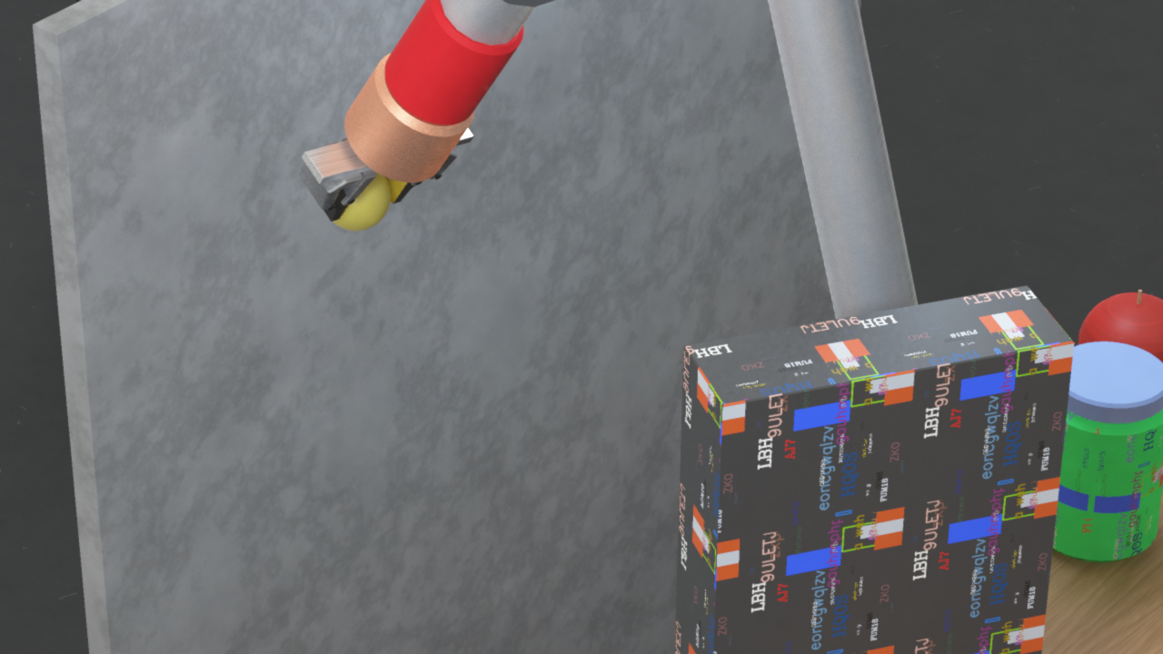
[request] Checking: how far is the jar at (1111, 454) from my camera right now? Use feet.
[reply] About 6.8 ft from the camera.
[request] Is the separation between the spot at (1137, 396) and the camera under 10 ft? (Y/N)
[reply] Y.
[request] Less than 3 ft between the lens and the spot at (1148, 339)? (Y/N)
[reply] N.
[request] In this picture, how far from the camera is the spot at (1073, 322)? Use feet.
[reply] That's 12.6 ft.
[request] From where this photo was taken, how far away is the spot at (525, 179)? Use feet.
[reply] The camera is 7.6 ft from the spot at (525, 179).
